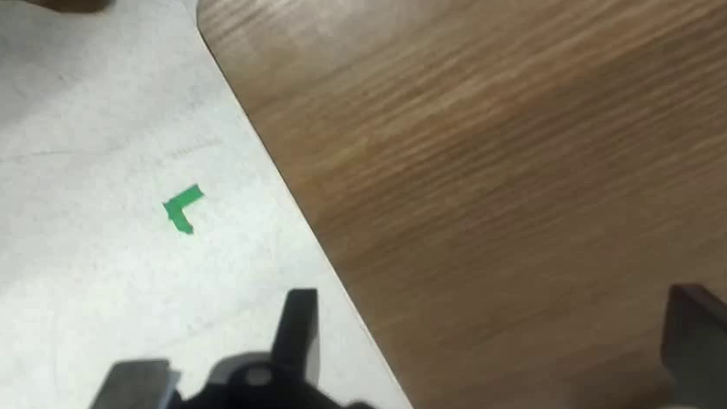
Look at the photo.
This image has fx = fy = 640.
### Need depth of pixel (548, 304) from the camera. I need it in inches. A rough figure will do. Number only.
11

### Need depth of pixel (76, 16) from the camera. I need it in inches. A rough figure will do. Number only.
41

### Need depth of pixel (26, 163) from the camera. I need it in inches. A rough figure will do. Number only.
44

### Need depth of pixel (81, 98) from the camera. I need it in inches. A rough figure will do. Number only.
42

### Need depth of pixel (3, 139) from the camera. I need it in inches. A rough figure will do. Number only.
44

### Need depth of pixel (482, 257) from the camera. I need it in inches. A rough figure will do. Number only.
11

